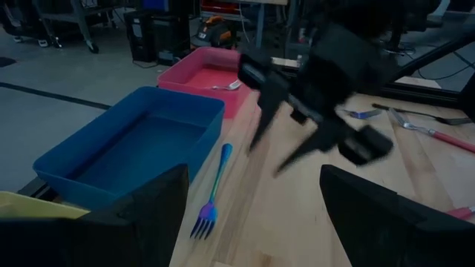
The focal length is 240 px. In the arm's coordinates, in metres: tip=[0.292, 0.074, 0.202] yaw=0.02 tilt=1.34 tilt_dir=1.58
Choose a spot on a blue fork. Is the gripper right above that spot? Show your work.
Blue fork: at (213, 194)
Spot straight below the gripper: below the picture
Error right in the picture ≈ -0.042 m
Error up in the picture ≈ 0.170 m
Picture right, in the arm's axes = (cos(yaw), sin(yaw)) = (cos(0.02), sin(0.02)) = (1.000, 0.020)
Picture up, in the arm's axes = (-sin(yaw), cos(yaw)) = (-0.020, 1.000)
Move = error right × picture right + error up × picture up = -0.042 × (1.000, 0.020) + 0.170 × (-0.020, 1.000) = (-0.045, 0.169) m
Target = tip + move = (0.292, 0.074) + (-0.045, 0.169) = (0.247, 0.243) m
Distance to move = √((-0.045)² + 0.169²) = 0.175 m
Lined up (within 0.02 m)? 0.175 ≥ 0.02, so no
